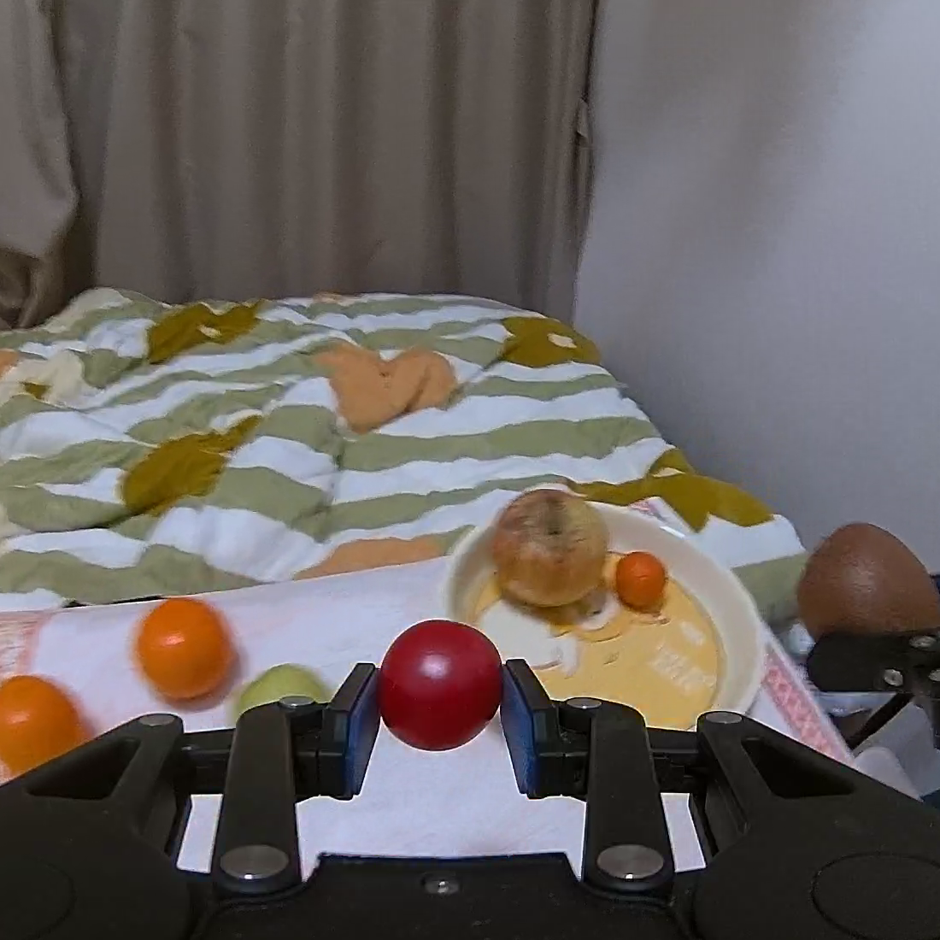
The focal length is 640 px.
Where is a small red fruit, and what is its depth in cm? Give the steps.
Pixel: (442, 672)
Edges: (439, 619), (439, 749)
Apparent size = 749 − 619 = 130 px
Real size ≈ 3.0 cm
Depth = focal length × real size ÷ apparent size = 640 × 3.0 ÷ 130 = 14.8 cm
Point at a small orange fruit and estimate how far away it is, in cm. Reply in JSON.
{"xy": [33, 723], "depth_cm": 25.7}
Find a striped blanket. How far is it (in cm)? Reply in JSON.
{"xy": [133, 445], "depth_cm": 79.0}
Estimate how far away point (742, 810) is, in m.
0.072
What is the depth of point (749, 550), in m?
0.603
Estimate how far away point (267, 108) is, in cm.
107.3
